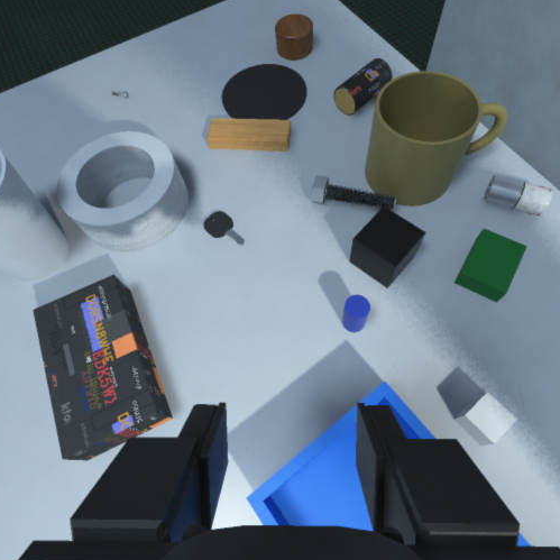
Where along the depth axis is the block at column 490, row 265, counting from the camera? Around 330 mm.
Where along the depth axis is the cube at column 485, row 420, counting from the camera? Around 273 mm.
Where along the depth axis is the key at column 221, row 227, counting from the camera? Around 389 mm.
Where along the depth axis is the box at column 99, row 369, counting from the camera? Around 301 mm.
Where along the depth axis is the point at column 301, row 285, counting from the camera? Around 358 mm.
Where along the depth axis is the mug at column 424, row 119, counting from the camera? Around 392 mm.
